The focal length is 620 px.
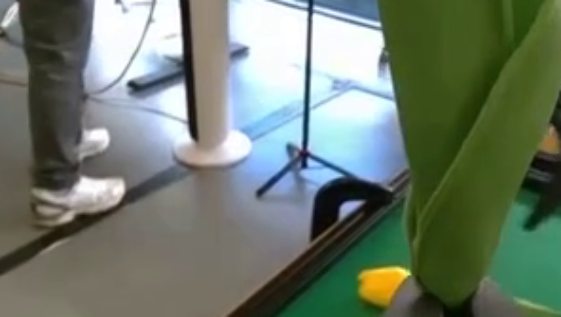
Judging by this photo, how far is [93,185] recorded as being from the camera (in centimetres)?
215.7

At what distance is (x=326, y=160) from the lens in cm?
241.9

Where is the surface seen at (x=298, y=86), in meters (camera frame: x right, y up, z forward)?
(0.102, 0.353, 3.098)

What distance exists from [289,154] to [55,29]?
994mm

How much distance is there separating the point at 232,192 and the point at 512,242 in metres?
1.733

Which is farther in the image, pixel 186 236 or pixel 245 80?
pixel 245 80

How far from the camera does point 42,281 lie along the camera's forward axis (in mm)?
1865

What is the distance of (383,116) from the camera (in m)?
2.780

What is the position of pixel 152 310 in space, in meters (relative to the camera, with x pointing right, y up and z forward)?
(-0.346, -0.423, 1.759)

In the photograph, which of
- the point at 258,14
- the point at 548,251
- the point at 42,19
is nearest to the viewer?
the point at 548,251

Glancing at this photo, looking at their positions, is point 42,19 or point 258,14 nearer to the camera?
point 42,19

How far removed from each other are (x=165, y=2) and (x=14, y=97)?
1278mm

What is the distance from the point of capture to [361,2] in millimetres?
3511

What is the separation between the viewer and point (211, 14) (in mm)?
2227

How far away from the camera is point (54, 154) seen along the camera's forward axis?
6.591 feet

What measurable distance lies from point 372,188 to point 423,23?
0.551 meters

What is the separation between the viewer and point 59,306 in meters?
1.779

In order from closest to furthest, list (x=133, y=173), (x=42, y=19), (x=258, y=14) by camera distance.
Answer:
(x=42, y=19), (x=133, y=173), (x=258, y=14)

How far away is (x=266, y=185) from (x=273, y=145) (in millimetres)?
326

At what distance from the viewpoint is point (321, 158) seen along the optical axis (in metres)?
2.421

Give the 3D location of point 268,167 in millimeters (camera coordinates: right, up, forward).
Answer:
(-38, -39, 2429)

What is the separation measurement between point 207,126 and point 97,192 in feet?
1.655
